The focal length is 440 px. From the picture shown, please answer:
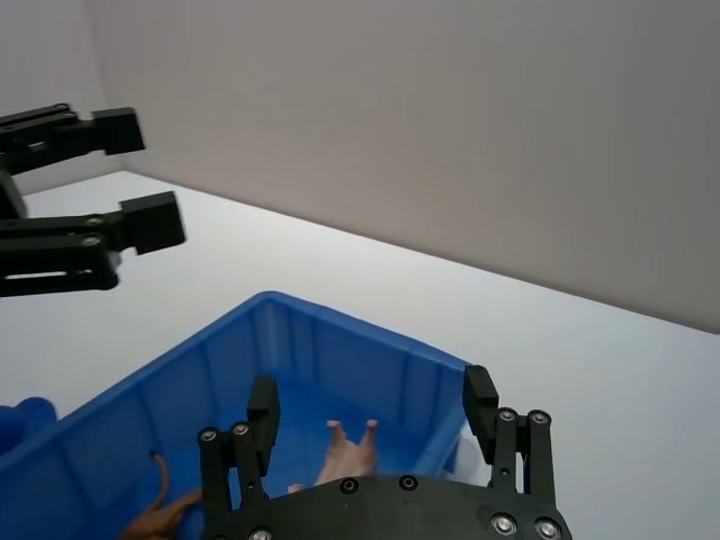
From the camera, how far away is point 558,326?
41.5 centimetres

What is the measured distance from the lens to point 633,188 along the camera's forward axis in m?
0.404

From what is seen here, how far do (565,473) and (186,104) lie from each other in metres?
0.655

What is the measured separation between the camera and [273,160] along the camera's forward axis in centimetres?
61.4

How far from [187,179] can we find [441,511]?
0.733 meters

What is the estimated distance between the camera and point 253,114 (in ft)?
1.951

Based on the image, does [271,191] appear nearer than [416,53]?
No

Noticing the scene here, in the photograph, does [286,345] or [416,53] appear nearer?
[286,345]

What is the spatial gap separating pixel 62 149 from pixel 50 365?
0.268m

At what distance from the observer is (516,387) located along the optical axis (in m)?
0.350

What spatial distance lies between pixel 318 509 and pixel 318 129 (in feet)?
1.684

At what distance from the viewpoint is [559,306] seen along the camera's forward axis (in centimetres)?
44.3

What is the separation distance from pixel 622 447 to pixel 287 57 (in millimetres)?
515

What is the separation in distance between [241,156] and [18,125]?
0.475 metres

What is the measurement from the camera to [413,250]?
55.9cm

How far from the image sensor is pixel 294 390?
33.8 cm

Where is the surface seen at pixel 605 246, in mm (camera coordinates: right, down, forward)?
(247, -24, 438)

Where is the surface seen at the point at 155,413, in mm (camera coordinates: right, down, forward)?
(-123, 87, 268)

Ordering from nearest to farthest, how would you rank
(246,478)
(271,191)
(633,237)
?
(246,478), (633,237), (271,191)

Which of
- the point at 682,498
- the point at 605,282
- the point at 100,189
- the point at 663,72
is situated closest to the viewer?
the point at 682,498

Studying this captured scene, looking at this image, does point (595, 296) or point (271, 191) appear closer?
point (595, 296)

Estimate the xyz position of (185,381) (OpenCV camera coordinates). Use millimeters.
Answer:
(-111, 71, 282)

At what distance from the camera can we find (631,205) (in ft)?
1.347
